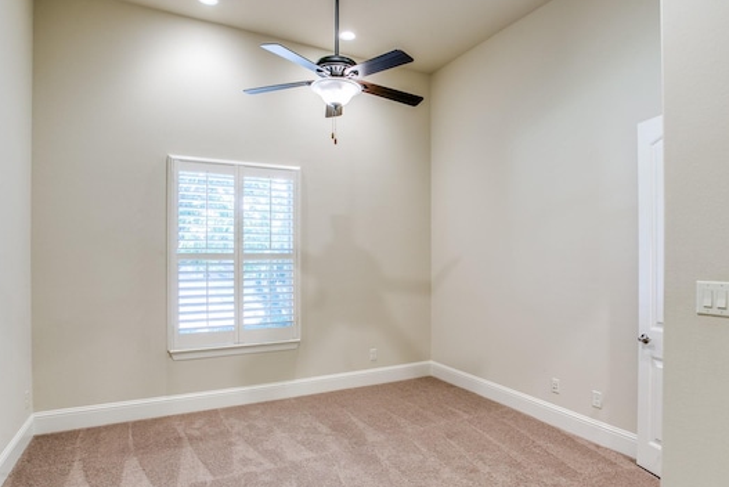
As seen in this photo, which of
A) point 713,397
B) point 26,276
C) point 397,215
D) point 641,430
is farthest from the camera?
point 397,215

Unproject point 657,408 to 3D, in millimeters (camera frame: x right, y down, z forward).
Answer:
(1881, 1059, 2710)

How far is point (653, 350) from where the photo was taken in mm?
2758

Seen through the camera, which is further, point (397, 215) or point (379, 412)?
point (397, 215)

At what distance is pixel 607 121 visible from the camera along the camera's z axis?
10.6 feet

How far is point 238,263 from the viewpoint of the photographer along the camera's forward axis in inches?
163

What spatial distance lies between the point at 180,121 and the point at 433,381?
3.65m

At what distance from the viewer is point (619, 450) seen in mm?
2997

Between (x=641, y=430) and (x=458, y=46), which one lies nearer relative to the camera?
(x=641, y=430)

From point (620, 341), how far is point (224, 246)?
333 centimetres

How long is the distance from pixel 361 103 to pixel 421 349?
2846mm

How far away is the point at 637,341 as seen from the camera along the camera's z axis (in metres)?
2.94

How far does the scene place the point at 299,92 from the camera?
4.53 meters

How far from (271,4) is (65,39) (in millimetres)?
1653

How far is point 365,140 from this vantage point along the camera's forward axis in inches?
191

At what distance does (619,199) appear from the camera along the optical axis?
10.2ft

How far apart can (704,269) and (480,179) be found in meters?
3.00

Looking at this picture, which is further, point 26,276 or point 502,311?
point 502,311

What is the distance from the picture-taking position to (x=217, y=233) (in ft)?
13.4

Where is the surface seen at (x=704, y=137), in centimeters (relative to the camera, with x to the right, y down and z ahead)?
(125, -39, 158)

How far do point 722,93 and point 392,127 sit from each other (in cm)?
369

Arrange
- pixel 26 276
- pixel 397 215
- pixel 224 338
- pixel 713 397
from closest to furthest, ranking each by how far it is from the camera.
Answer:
pixel 713 397 < pixel 26 276 < pixel 224 338 < pixel 397 215

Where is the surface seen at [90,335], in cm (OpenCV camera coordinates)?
(-223, 76, 374)
